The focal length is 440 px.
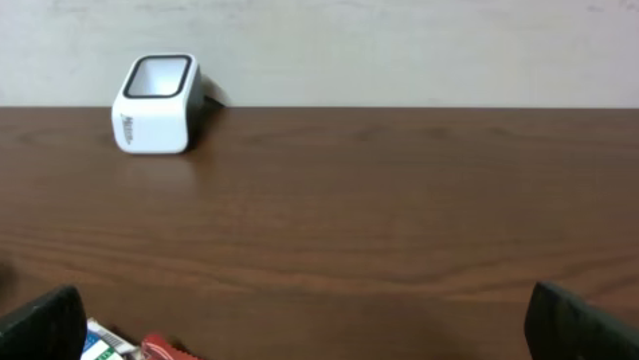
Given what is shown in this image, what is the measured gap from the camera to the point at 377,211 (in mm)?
403

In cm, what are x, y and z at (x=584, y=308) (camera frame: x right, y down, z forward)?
(4.8, 2.3, 8.1)

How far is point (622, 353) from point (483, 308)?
0.25 metres

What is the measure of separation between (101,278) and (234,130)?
265 millimetres

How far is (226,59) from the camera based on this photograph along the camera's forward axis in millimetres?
584

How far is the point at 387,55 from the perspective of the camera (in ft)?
1.86

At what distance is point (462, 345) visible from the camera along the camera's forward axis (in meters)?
0.28

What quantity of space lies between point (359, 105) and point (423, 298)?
13.69 inches

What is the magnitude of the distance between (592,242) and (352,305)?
8.22 inches

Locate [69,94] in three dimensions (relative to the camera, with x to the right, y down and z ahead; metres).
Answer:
(-0.375, -0.128, 0.630)

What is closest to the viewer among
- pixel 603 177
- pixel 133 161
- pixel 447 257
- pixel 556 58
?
pixel 447 257

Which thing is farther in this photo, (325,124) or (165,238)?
(325,124)

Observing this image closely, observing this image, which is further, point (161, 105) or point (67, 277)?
point (161, 105)

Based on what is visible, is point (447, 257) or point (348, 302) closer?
point (348, 302)

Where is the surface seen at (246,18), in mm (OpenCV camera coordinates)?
(-95, -210, 554)

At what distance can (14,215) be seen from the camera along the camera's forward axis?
0.41 m

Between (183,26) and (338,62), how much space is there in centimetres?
21.3

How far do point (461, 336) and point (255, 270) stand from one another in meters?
0.15

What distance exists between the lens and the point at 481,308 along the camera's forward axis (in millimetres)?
308

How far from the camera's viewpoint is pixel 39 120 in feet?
1.94

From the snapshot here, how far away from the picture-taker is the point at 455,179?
17.57 inches

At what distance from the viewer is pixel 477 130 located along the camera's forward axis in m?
0.54

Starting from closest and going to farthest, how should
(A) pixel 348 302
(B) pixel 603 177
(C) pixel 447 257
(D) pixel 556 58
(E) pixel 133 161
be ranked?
(A) pixel 348 302, (C) pixel 447 257, (B) pixel 603 177, (E) pixel 133 161, (D) pixel 556 58
